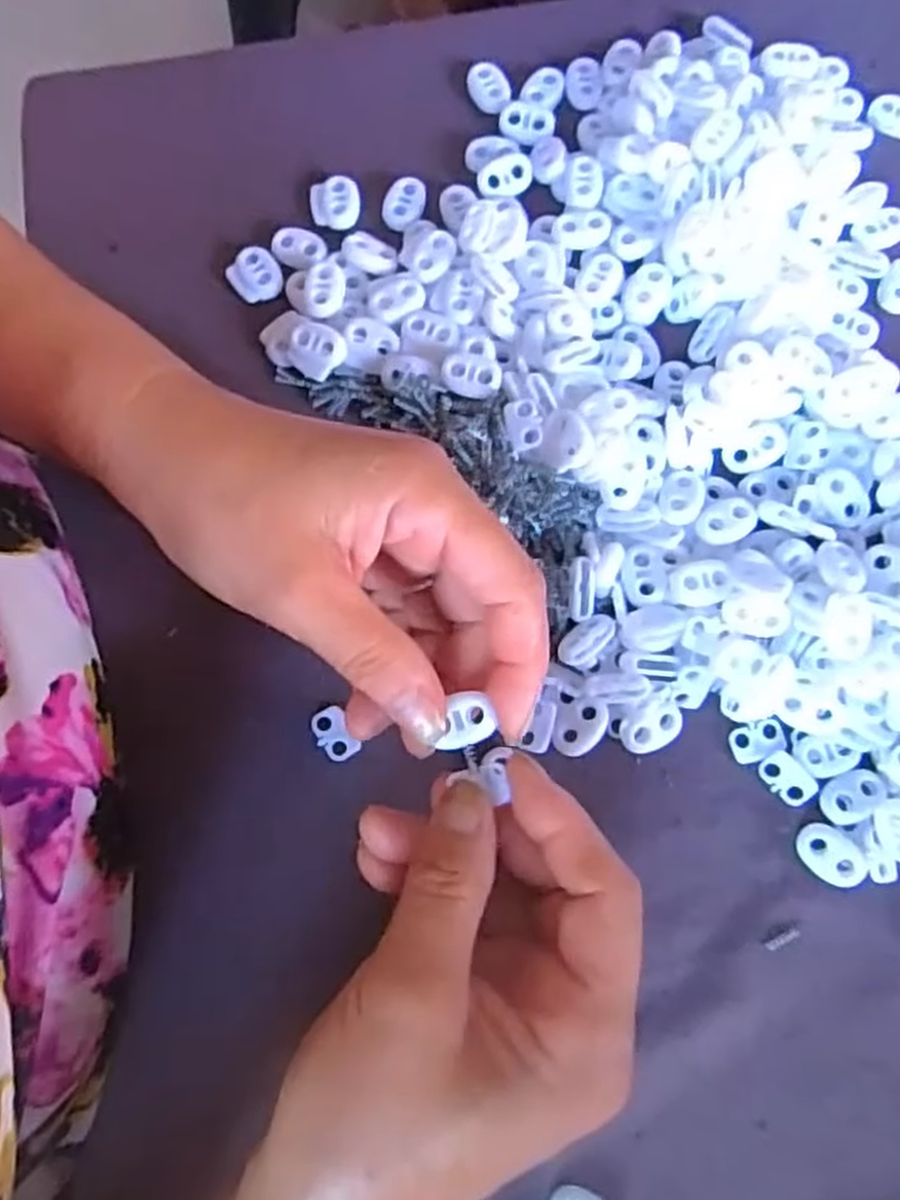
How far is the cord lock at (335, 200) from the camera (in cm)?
33.2
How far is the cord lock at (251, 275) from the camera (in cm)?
32.7
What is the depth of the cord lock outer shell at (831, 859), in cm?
27.2
